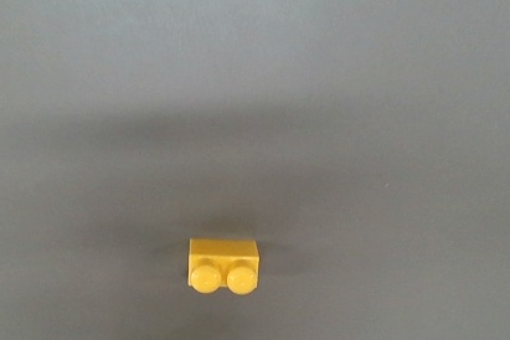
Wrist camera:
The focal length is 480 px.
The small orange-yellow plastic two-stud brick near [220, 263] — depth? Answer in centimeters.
42.4cm
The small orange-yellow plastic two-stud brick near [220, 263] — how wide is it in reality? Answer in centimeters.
4.3cm
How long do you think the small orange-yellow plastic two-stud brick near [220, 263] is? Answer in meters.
0.061m
